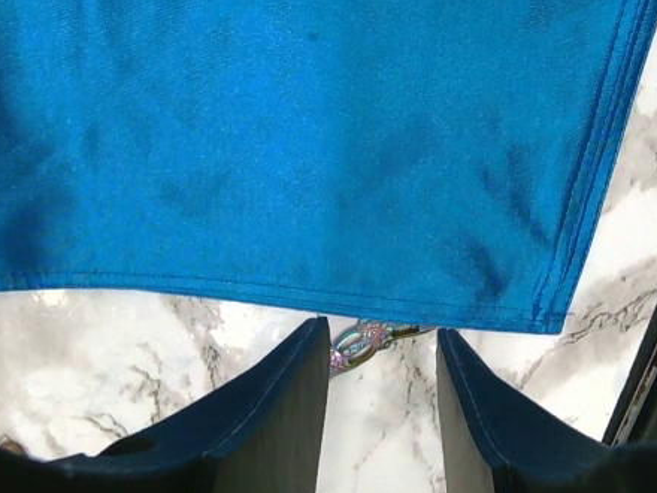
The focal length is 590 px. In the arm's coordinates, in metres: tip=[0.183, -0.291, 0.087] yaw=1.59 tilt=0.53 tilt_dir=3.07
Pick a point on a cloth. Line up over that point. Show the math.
Cloth: at (324, 106)
Going straight down, the gripper lands at: (375, 255)
Error right in the picture ≈ -0.015 m
Error up in the picture ≈ 0.052 m
Picture right, in the arm's axes = (cos(yaw), sin(yaw)) = (cos(1.59), sin(1.59)) = (-0.019, 1.000)
Picture up, in the arm's axes = (-sin(yaw), cos(yaw)) = (-1.000, -0.019)
Move = error right * picture right + error up * picture up = -0.015 * (-0.019, 1.000) + 0.052 * (-1.000, -0.019) = (-0.052, -0.016) m
Goal = tip + move = (0.183, -0.291) + (-0.052, -0.016) = (0.131, -0.307) m
Distance to move = sqrt((-0.052)^2 + (-0.016)^2) = 0.054 m
Lined up to begin with (within 0.02 m)? 0.054 >= 0.02, so no
